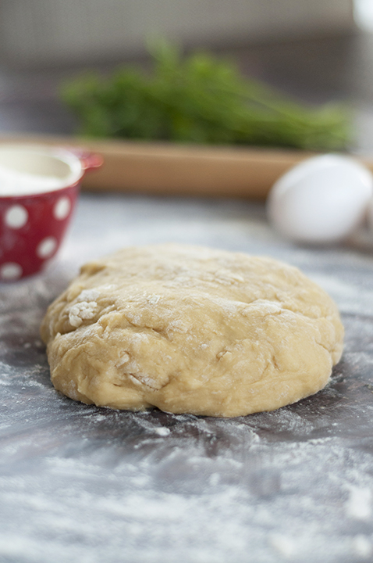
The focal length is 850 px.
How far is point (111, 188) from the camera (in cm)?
65.9
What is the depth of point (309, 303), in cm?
44.3
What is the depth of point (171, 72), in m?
0.68
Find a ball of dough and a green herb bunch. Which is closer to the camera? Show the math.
Ball of dough: pixel (191, 333), depth ≈ 41.4 cm
Green herb bunch: pixel (200, 107), depth ≈ 67.7 cm
Depths: 41.4 < 67.7
Closer: ball of dough
